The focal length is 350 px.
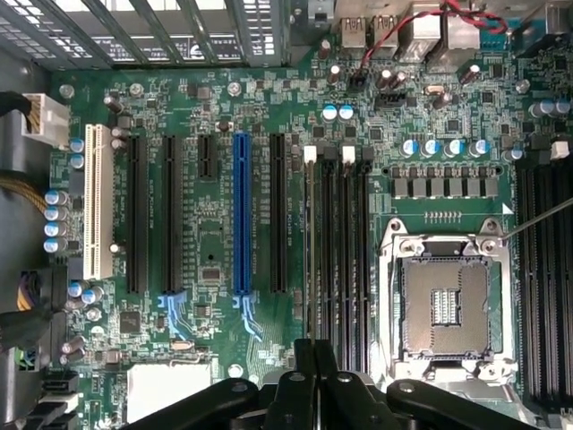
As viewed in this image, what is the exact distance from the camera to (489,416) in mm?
86

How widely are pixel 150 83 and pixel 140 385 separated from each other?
0.577 ft

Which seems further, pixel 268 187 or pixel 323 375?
pixel 268 187

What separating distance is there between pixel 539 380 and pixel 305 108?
0.206 m

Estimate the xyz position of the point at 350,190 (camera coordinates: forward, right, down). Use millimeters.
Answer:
(203, 37, -17)

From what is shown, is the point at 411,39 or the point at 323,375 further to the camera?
the point at 411,39

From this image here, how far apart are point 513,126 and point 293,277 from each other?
0.159 meters

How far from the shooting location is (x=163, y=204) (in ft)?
0.664

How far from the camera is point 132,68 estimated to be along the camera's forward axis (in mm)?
211

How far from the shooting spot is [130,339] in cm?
20.5

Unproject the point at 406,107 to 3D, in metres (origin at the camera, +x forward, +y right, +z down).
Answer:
(0.209, 0.072, -0.066)

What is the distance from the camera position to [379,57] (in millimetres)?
208

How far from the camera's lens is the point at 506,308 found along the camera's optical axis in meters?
0.203

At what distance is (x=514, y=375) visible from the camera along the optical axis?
20.1cm

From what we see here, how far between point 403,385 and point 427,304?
0.362 feet

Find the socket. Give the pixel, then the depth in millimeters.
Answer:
(445, 299), 203 millimeters

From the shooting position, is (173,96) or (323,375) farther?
(173,96)

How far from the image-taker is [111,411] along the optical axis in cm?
20.3
